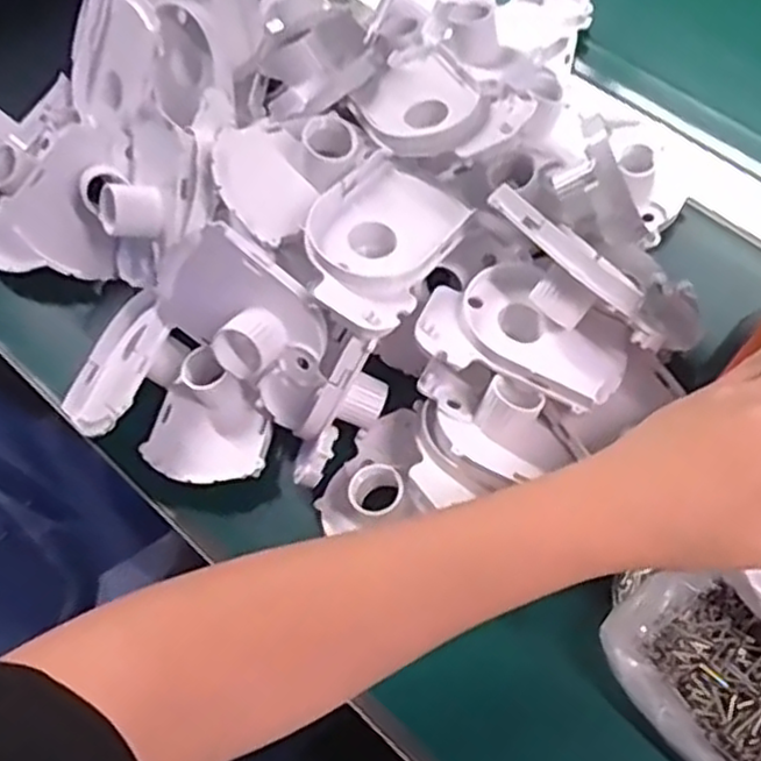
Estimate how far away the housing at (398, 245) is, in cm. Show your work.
Edges: (418, 176), (328, 308)
Real span ≈ 8.1 cm
Apparent span = √((418 - 328)² + (308 - 176)²) = 160 px
Focal length ≈ 780 px
Distance from the camera = focal length · real span / apparent span = 780 · 8.1 / 160 = 39.5 cm
